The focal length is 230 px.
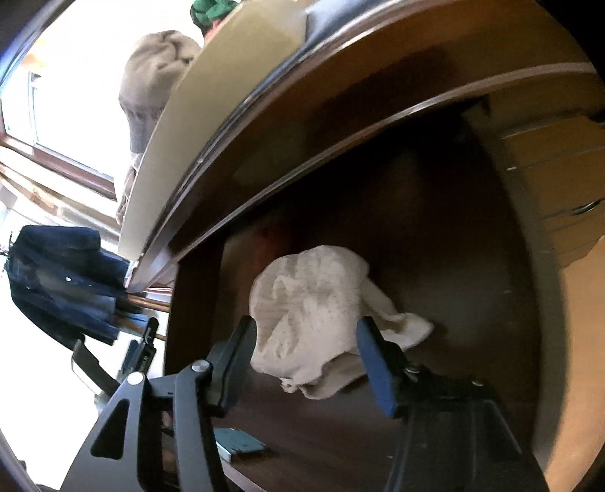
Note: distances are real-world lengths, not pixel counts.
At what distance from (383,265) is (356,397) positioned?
0.10 m

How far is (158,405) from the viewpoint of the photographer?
0.211 feet

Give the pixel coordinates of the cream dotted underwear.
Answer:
(321, 313)

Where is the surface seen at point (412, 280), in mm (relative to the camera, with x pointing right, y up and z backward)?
(77, -15, -154)

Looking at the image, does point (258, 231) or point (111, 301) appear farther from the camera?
point (111, 301)

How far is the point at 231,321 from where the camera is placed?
306 mm

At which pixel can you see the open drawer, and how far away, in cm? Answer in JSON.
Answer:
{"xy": [435, 265], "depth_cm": 14.5}

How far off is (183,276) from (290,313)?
21.9 cm

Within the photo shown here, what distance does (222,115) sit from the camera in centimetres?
9.1

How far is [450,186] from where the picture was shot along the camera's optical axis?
148mm

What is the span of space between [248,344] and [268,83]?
0.377 ft

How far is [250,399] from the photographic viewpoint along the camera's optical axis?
23.5 centimetres

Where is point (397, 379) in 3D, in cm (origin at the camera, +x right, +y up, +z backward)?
(3.3, -4.2, -7.0)

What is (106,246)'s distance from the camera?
3.549 ft

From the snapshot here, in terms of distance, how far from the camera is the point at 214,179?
0.14 meters

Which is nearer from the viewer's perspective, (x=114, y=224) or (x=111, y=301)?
(x=111, y=301)

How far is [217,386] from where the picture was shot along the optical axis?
0.07m

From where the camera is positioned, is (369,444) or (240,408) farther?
(240,408)

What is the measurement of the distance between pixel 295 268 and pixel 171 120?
14.4 centimetres
